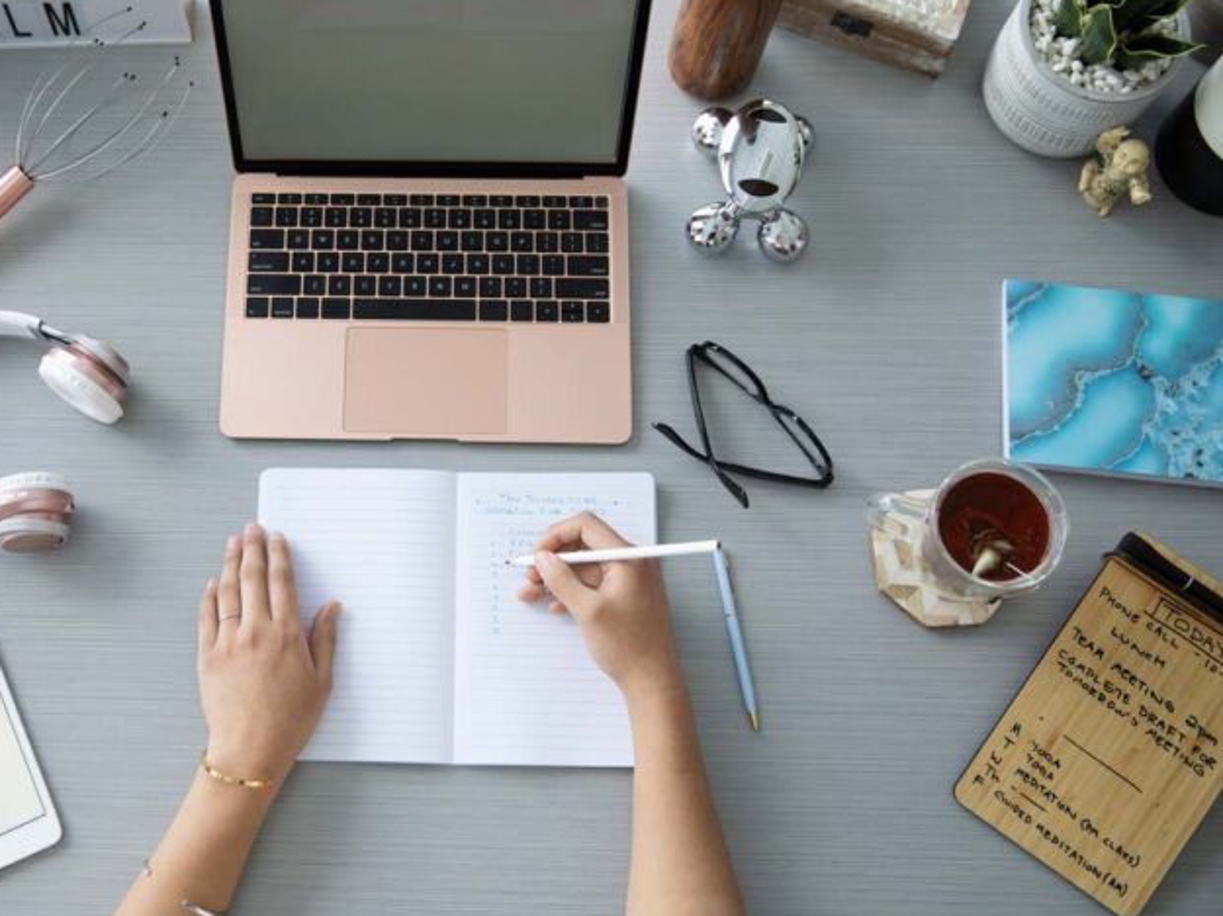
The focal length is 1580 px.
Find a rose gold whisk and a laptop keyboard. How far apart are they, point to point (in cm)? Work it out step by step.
Rose gold whisk: pixel (53, 155), depth ≈ 124.2 cm
Laptop keyboard: pixel (429, 259), depth ≈ 119.5 cm
Difference across the image ≈ 30.7 cm
Depth difference = 124.2 - 119.5 = 4.7 cm
Total distance = sqrt(difference across the image^2 + depth difference^2) = sqrt(30.7^2 + 4.7^2) = 31.1 cm
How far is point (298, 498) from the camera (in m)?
1.15
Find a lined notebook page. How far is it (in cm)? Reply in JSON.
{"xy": [533, 644], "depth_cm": 111.4}
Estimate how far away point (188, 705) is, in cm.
110.7
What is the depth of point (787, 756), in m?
1.09
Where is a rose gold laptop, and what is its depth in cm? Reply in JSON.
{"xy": [429, 202], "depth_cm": 119.9}
